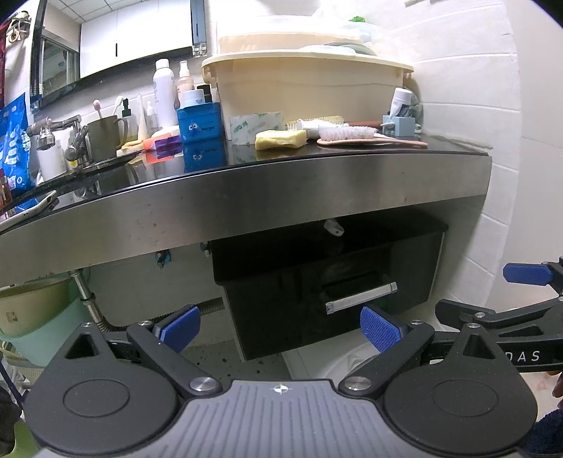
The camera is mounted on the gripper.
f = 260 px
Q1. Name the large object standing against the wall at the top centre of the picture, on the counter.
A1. It is a big beige plastic tub.

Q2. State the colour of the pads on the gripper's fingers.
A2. Dark blue.

Q3. Work out how far the blue box near (200, 121) is from the camera's viewpoint. (Unit: centimetres)
A3. 48

Q4. More than 30 centimeters between the camera and the cup near (103, 137)?
A4. yep

Q5. Which one is less deep in the scene, the yellow soap bar near (280, 139) or the silver bar handle near (360, 297)?
A5. yellow soap bar

Q6. How far is the black drawer near (281, 317) from me, looking through this camera, in centimetres?
A6. 44

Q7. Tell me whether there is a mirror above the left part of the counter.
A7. Yes, there is.

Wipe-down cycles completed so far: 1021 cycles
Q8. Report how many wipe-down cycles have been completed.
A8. 1021 wipe-down cycles have been completed.

